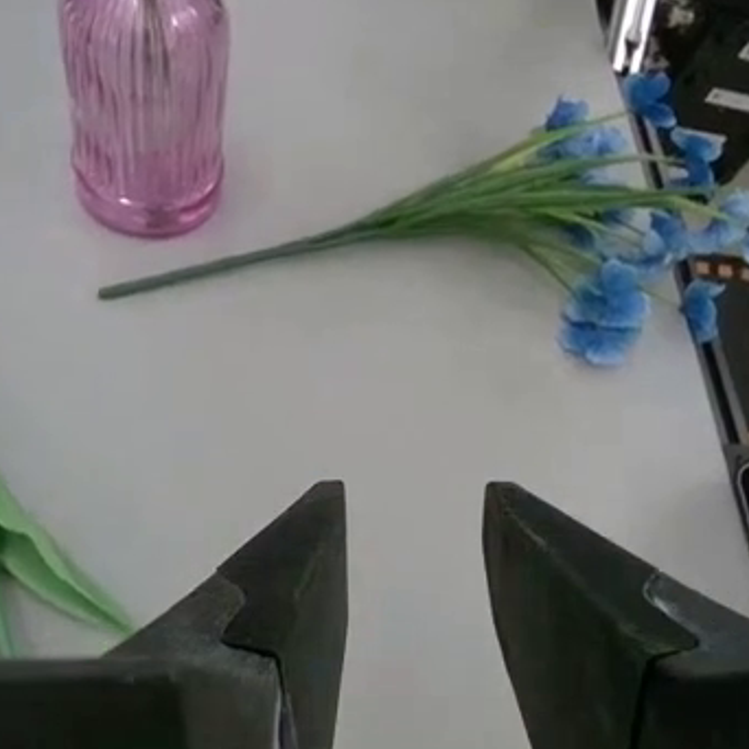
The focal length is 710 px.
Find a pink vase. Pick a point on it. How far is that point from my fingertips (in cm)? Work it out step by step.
Where the fingertips would meet: at (416, 518), depth ≈ 11.0 cm
Pink vase: at (141, 38), depth ≈ 24.1 cm
Ahead = object depth − fingertip depth = 24.1 − 11.0 = 13.1 cm
Right of the fingertips ≈ -8.2 cm
Down from the fingertips ≈ -14.1 cm
Total distance = √(ahead² + right² + down²) = √(13.1² + (-8.2)² + (-14.1)²) = 20.9 cm
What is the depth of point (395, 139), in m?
0.377
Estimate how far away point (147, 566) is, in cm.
24.6
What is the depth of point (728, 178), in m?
0.669
